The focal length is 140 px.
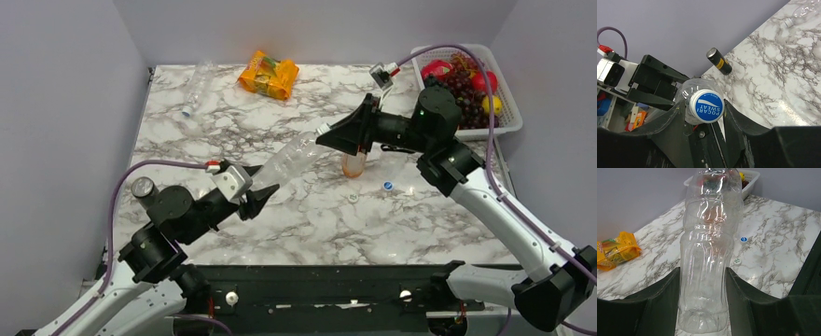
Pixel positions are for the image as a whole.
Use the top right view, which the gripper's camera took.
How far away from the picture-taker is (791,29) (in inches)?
22.57

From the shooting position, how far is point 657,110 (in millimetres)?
904

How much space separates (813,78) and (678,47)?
1.911 feet

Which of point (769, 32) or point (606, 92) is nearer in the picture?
point (769, 32)

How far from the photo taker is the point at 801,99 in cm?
42.1

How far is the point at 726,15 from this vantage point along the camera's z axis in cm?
66.5

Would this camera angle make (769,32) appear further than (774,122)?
Yes

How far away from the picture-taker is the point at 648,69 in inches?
10.93

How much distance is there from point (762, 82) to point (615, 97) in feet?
8.476

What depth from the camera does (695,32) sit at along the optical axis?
0.676m

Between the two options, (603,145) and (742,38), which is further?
(742,38)

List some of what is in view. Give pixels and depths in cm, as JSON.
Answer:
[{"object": "screwed-on blue cap", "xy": [705, 106], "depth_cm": 12.1}]

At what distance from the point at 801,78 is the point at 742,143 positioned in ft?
1.591

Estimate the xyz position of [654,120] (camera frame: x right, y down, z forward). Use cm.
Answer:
(-3.7, 2.4, 9.1)

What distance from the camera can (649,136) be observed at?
0.058 m

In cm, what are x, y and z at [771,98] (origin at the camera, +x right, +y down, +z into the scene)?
(21.5, 4.8, 48.0)

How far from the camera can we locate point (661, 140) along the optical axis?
73mm

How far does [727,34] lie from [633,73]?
572 mm
